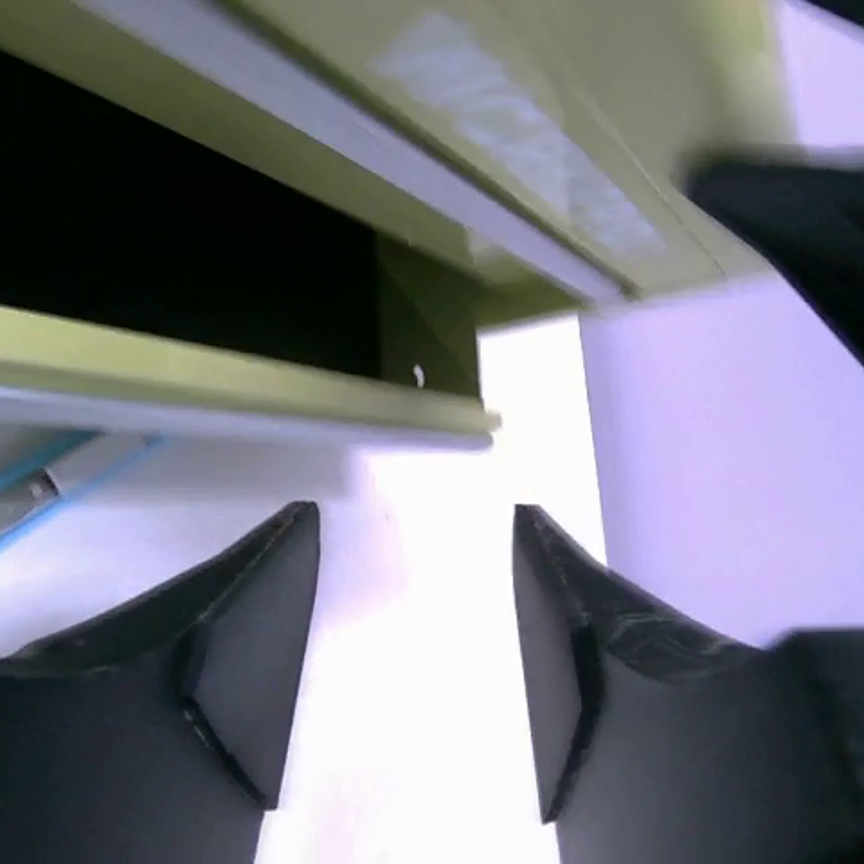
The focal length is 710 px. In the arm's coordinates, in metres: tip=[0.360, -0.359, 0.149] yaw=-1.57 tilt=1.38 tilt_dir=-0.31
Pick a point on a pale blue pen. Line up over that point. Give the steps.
Pale blue pen: at (2, 510)
Where the gripper would land: (57, 562)
Error right in the image: about -0.020 m
Error up in the image: about 0.012 m
Image right, in the arm's axes = (cos(yaw), sin(yaw)) = (cos(-1.57), sin(-1.57)) = (0.001, -1.000)
Image up, in the arm's axes = (-sin(yaw), cos(yaw)) = (1.000, 0.001)
Move = error right * image right + error up * image up = -0.020 * (0.001, -1.000) + 0.012 * (1.000, 0.001) = (0.012, 0.020) m
Target = tip + move = (0.360, -0.359) + (0.012, 0.020) = (0.372, -0.339) m
Length of the move = sqrt(0.012^2 + 0.020^2) = 0.023 m
Lined up before the move (within 0.02 m)? 0.023 >= 0.02, so no
